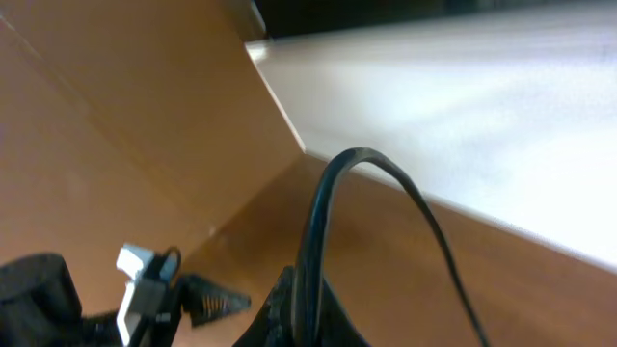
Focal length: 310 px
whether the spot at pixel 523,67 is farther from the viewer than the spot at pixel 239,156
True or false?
false
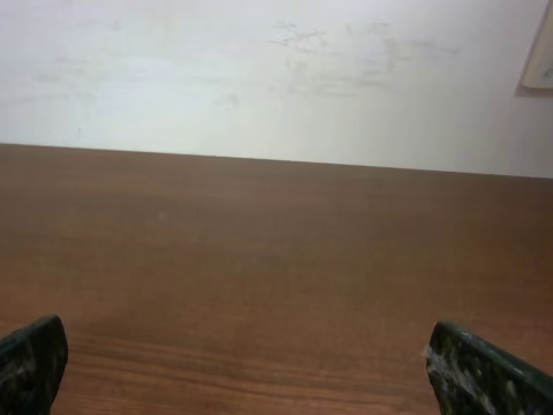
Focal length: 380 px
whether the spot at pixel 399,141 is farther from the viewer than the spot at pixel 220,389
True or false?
true
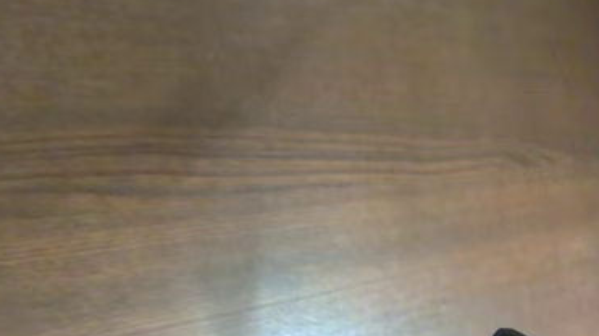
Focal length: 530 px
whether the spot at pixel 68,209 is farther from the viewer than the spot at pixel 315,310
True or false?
false
